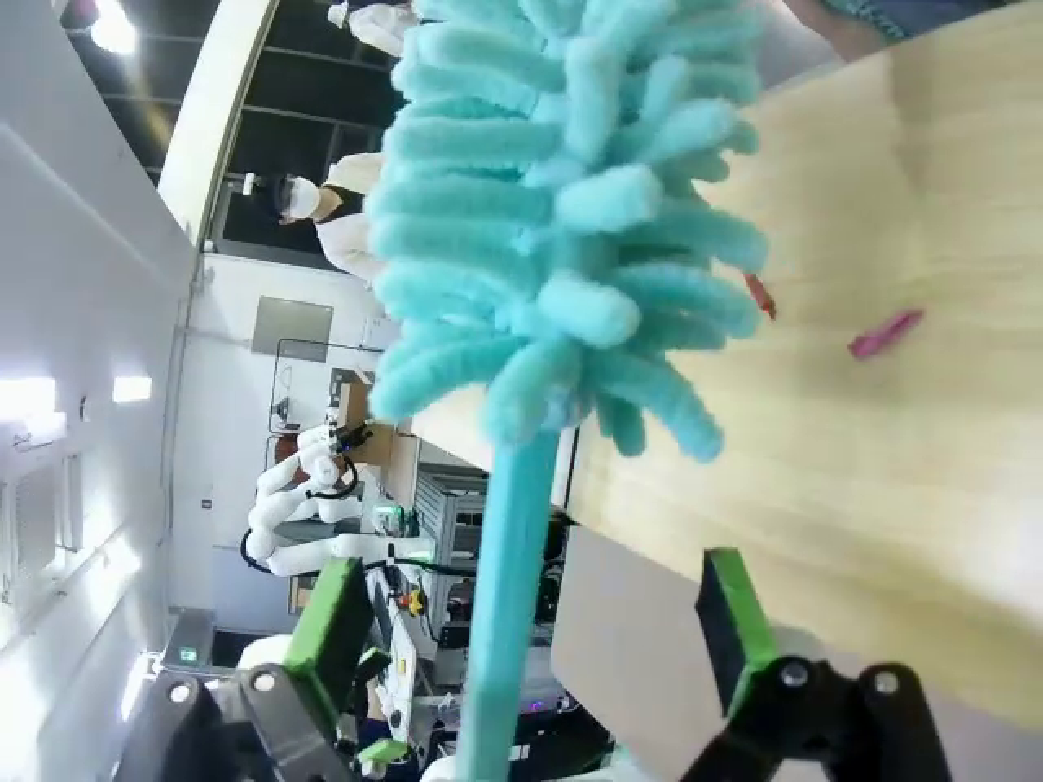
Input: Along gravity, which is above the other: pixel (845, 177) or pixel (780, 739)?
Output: pixel (780, 739)
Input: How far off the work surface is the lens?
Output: approx. 160 mm
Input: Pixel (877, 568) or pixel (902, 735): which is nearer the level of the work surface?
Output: pixel (877, 568)
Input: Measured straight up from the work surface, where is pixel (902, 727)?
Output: approx. 73 mm
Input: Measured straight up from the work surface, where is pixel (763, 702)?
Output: approx. 85 mm
